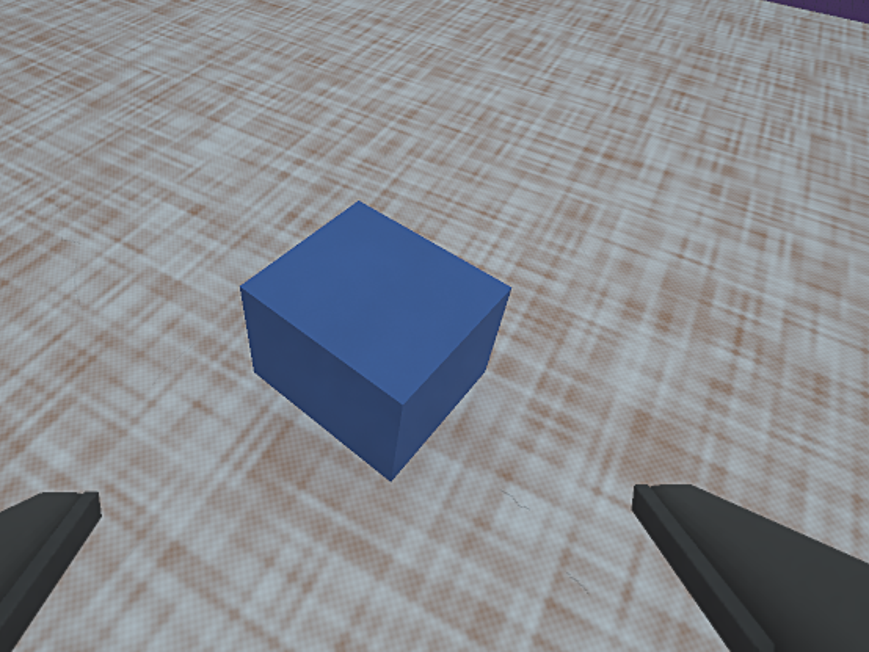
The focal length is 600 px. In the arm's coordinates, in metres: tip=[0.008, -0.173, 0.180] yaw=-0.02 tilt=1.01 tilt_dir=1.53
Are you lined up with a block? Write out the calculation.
Block: pixel (372, 333)
Spot straight below the gripper: (352, 651)
Error right in the picture ≈ 0.005 m
Error up in the picture ≈ 0.072 m
Picture right, in the arm's axes = (cos(yaw), sin(yaw)) = (cos(-0.02), sin(-0.02)) = (1.000, -0.020)
Picture up, in the arm's axes = (-sin(yaw), cos(yaw)) = (0.020, 1.000)
Move = error right · picture right + error up · picture up = 0.005 · (1.000, -0.020) + 0.072 · (0.020, 1.000) = (0.006, 0.072) m
Target = tip + move = (0.008, -0.173) + (0.006, 0.072) = (0.014, -0.101) m
Length of the move = √(0.006² + 0.072²) = 0.072 m
Lined up (within 0.02 m)? 0.072 ≥ 0.02, so no
